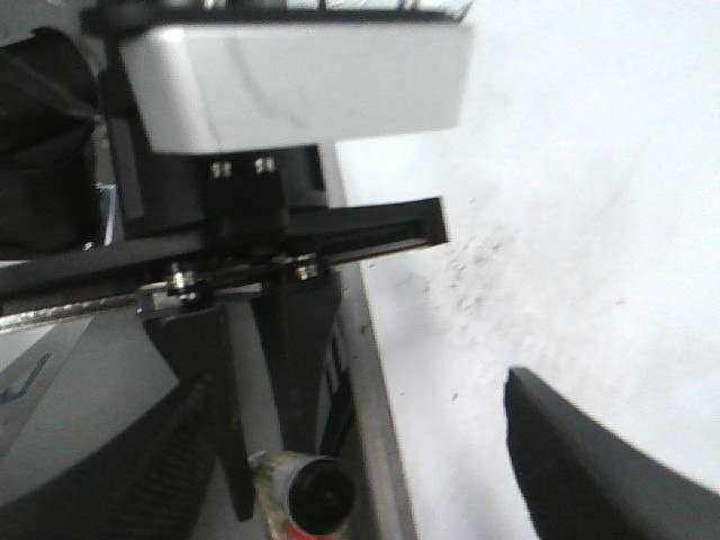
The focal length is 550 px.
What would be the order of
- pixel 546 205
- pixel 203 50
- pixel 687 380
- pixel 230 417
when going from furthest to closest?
1. pixel 546 205
2. pixel 687 380
3. pixel 230 417
4. pixel 203 50

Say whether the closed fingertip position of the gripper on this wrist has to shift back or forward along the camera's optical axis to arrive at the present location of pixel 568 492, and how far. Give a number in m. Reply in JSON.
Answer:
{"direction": "back", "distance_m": 0.033}

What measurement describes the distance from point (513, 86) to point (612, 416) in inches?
8.14

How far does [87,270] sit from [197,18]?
0.089 meters

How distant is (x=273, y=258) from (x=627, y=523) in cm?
13.2

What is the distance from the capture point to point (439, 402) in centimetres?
27.6

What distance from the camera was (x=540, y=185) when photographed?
296mm

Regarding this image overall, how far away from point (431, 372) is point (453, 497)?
0.200 feet

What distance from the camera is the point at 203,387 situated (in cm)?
10.3

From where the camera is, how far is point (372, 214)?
196 mm

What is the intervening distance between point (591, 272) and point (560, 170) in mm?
64

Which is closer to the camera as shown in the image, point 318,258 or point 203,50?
point 203,50

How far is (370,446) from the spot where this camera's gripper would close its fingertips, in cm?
17.6

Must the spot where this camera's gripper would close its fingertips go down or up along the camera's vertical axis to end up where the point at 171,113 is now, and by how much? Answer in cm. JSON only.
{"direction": "up", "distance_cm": 5.9}

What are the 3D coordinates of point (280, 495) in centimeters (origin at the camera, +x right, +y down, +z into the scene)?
(-2.0, 5.6, 13.1)

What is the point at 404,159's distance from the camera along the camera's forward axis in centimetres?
37.7

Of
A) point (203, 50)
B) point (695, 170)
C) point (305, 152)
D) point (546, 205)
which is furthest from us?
point (546, 205)

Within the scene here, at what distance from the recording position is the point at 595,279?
0.254m

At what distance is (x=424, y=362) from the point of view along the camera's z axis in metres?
0.292

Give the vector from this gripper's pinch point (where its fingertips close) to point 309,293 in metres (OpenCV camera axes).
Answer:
(-0.018, -0.021, 0.059)

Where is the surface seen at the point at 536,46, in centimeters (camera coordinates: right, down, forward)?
(10.6, -13.1, 34.4)

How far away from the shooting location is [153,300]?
16.0cm

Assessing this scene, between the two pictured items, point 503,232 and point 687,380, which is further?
point 503,232

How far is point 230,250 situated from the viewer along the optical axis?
0.557 feet

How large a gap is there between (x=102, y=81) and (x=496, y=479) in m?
0.217

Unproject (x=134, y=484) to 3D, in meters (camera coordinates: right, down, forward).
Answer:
(-0.031, 0.031, 0.075)

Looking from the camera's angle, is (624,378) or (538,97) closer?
(624,378)
